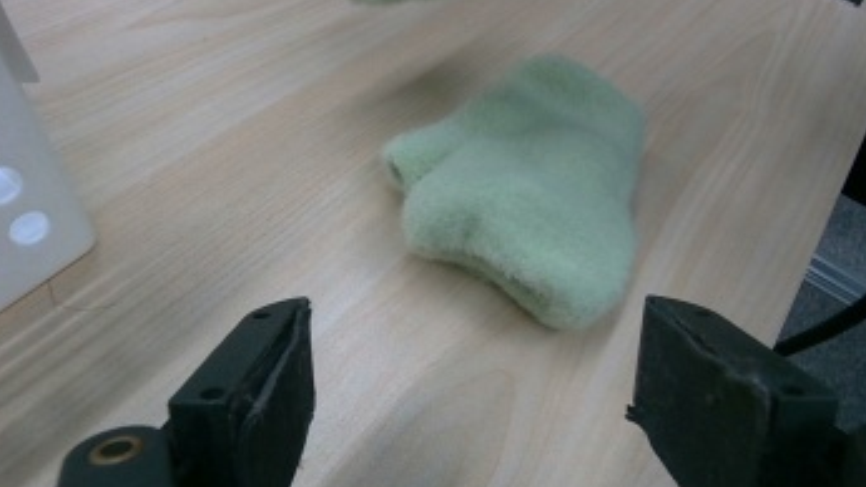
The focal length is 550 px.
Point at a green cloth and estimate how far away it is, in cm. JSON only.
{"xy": [518, 174], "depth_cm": 17.1}
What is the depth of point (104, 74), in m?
0.196
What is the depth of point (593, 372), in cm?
16.1
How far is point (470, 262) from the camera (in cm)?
16.8
